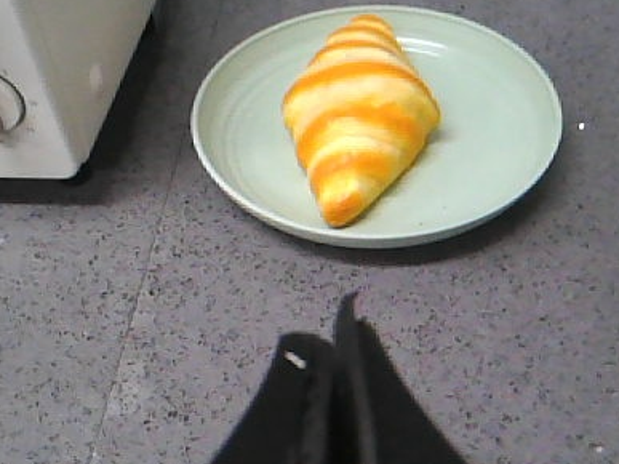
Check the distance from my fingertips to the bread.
28.4 cm
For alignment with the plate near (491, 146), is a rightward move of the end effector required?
yes
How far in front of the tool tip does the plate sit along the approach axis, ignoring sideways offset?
30.7 cm
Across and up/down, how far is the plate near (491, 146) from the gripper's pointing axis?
right by 9.0 cm, then down by 6.4 cm
